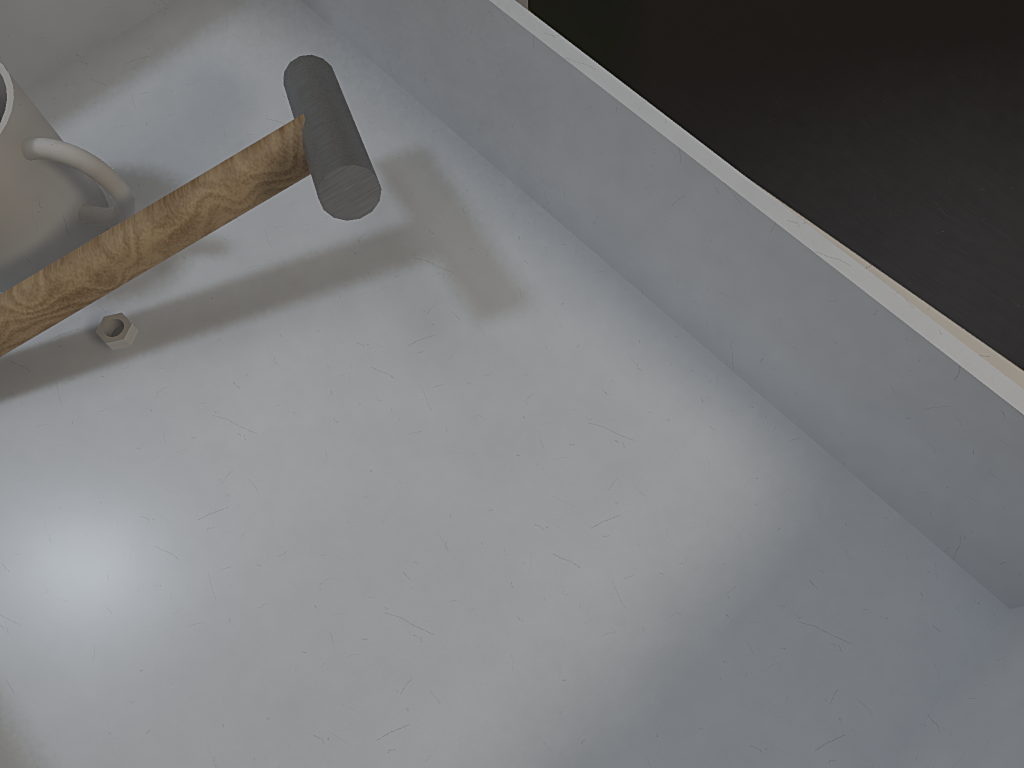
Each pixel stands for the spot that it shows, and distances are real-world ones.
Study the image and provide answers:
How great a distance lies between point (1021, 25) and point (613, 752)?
1.90 meters

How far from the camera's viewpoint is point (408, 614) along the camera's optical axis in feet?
1.20

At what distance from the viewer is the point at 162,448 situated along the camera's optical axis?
0.40m

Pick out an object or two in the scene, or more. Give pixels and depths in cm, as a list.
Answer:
- mug (48,190): 39.3 cm

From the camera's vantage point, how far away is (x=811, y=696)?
35.1 cm

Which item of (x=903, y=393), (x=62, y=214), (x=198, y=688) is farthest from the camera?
(x=62, y=214)

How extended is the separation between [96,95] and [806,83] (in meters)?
1.47

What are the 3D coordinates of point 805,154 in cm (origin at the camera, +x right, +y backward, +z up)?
(56.8, -154.1, 44.4)

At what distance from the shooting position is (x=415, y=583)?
1.216ft

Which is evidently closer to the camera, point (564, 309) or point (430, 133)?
point (564, 309)

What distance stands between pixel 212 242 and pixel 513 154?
0.17m

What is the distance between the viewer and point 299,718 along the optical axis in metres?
0.35

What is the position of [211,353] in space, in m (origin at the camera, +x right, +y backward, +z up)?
(-0.157, -0.417, 0.016)

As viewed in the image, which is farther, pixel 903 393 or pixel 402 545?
pixel 402 545

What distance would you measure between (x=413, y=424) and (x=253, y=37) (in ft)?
0.93

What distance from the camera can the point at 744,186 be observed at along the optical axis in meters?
0.31

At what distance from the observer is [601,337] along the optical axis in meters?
0.42

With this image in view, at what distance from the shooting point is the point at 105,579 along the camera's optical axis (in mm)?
372
